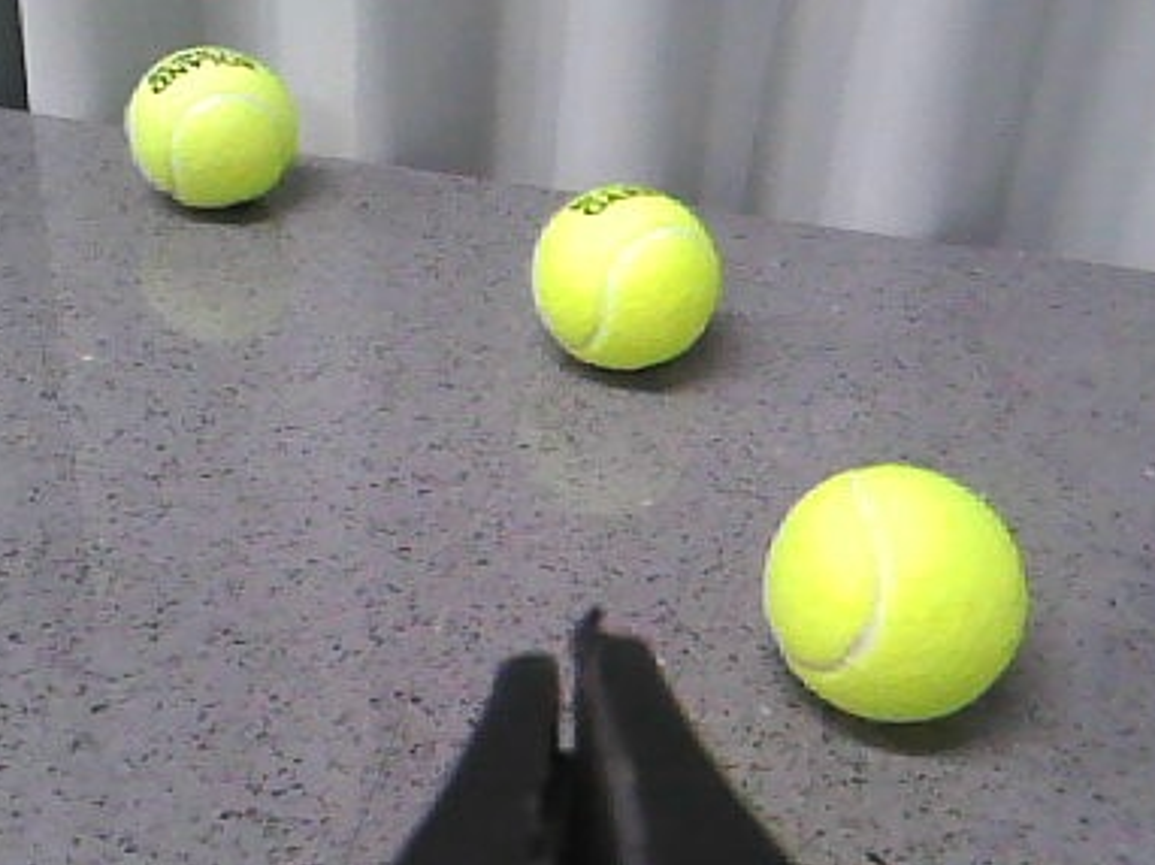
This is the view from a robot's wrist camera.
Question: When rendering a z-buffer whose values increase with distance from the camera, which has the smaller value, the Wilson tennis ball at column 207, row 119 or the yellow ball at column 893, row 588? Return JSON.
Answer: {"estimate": "the yellow ball"}

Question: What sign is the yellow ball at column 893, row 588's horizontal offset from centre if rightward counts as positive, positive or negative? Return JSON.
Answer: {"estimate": "positive"}

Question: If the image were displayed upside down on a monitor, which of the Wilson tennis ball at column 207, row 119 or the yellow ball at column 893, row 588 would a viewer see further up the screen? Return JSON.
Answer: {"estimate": "the yellow ball"}

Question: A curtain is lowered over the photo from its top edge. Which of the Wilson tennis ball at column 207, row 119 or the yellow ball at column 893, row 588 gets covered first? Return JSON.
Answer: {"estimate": "the Wilson tennis ball"}

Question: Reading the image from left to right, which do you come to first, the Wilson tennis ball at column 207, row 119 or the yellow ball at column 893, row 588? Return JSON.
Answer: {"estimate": "the Wilson tennis ball"}

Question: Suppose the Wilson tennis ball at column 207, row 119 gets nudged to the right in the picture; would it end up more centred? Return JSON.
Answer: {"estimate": "yes"}

